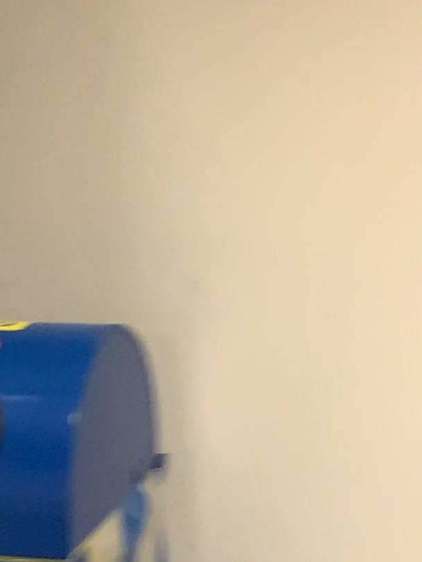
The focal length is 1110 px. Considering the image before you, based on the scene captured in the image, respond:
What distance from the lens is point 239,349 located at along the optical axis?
179cm

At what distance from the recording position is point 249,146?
1.72 m

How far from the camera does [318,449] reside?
70.9 inches

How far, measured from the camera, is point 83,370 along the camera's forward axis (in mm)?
1265

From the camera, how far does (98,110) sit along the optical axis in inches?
69.2

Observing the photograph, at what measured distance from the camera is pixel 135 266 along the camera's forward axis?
1801mm

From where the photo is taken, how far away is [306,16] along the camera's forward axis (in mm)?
1660

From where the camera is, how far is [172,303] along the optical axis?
180 centimetres

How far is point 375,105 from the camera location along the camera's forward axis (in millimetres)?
1667
